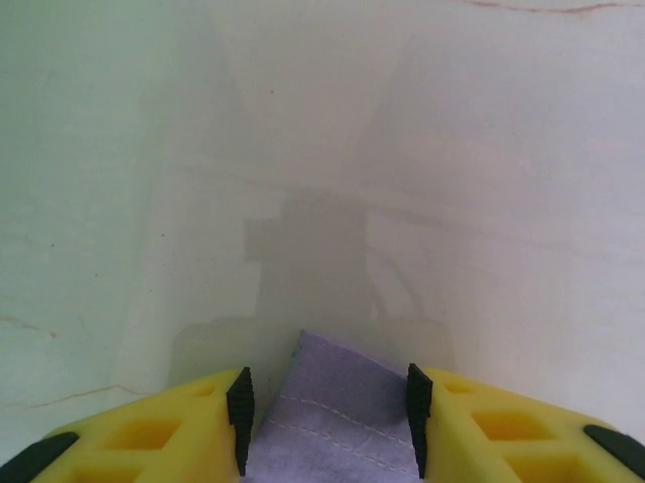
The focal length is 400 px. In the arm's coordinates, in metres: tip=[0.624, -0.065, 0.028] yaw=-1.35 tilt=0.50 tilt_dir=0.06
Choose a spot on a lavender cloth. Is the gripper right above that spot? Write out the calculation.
Lavender cloth: pixel (335, 427)
Where the gripper would land: (329, 386)
Offset right in the picture ≈ 0.002 m
Offset up in the picture ≈ -0.011 m
Picture right, in the arm's axes = (cos(yaw), sin(yaw)) = (cos(-1.35), sin(-1.35)) = (0.219, -0.976)
Picture up, in the arm's axes = (-sin(yaw), cos(yaw)) = (0.976, 0.219)
Move = offset right × picture right + offset up × picture up = 0.002 × (0.219, -0.976) + (-0.011) × (0.976, 0.219) = (-0.010, -0.004) m
New position = tip + move = (0.624, -0.065) + (-0.010, -0.004) = (0.614, -0.069) m
Distance to move = √((-0.010)² + (-0.004)²) = 0.011 m
Lined up (within 0.02 m)? 0.011 < 0.02, so yes
